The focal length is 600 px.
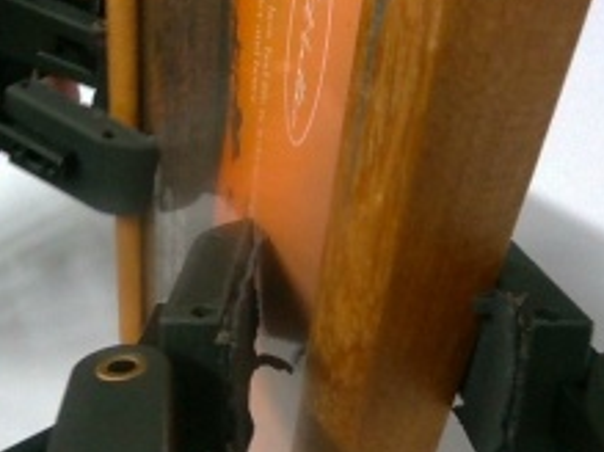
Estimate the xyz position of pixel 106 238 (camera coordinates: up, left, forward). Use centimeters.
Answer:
(-0.6, 9.8, 29.6)

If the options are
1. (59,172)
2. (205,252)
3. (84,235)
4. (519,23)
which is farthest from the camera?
(84,235)

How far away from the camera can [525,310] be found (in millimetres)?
75

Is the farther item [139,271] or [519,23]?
[139,271]

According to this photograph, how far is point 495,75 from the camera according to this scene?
64 mm

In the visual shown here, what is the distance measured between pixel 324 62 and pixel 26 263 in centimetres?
26.9

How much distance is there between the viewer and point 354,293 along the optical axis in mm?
73

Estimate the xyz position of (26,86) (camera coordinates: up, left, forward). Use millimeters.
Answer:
(34, 68, 146)

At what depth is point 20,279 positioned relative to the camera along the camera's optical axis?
292 mm

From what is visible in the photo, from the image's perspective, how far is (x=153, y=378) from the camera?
6.9 cm

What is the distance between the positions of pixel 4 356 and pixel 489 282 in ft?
0.786

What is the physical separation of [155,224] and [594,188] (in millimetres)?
159

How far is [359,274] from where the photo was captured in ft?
0.235

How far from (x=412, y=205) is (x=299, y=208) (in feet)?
0.079

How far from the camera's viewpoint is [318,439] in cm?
8.5

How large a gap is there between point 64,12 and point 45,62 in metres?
0.017

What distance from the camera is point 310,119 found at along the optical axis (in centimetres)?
8.3

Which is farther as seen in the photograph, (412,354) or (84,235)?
(84,235)

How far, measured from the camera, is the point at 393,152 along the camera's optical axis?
65 mm

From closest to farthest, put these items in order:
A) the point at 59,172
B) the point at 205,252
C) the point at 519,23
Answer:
1. the point at 519,23
2. the point at 205,252
3. the point at 59,172

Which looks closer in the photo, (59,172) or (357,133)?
(357,133)

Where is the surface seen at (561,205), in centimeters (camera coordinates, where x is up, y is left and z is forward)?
(0.7, -9.4, 22.0)
